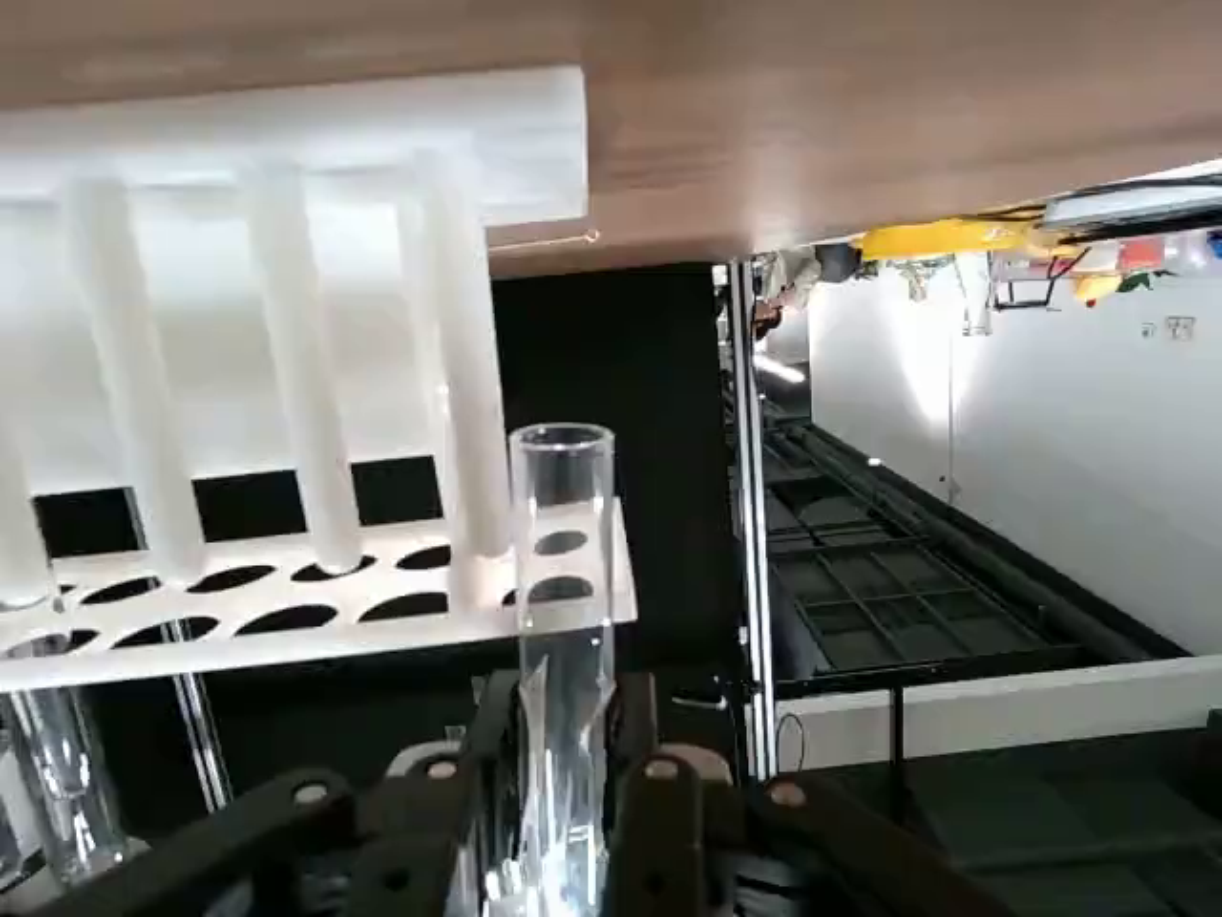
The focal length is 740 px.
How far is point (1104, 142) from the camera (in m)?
0.238
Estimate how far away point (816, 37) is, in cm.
10.3
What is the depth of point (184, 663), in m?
0.148
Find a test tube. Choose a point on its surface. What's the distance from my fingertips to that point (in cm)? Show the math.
Where the fingertips would meet: pixel (575, 709), depth ≈ 15.6 cm
Test tube: pixel (562, 463), depth ≈ 12.6 cm
Ahead = object depth − fingertip depth = 12.6 − 15.6 = -3.0 cm
Right of the fingertips ≈ -0.1 cm
Down from the fingertips ≈ -5.2 cm
Distance = √(ahead² + right² + down²) = √((-3.0)² + (-0.1)² + (-5.2)²) = 6.0 cm
